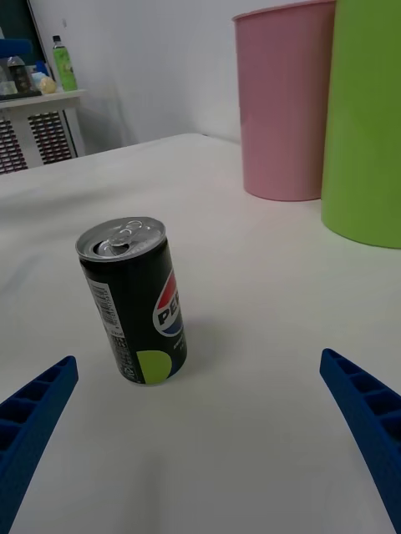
1. Compute the depth of the small dark grey aluminum can in camera coordinates. [inches] No need to be exact.
Maybe 7 inches.
2. Can the hand, opened 5 inches, get around the small dark grey aluminum can? Return a boolean.
True
3. how far apart the small dark grey aluminum can at 134,303 and the pink bin at 284,97
[inches] No need to be exact.
Looks like 13 inches.
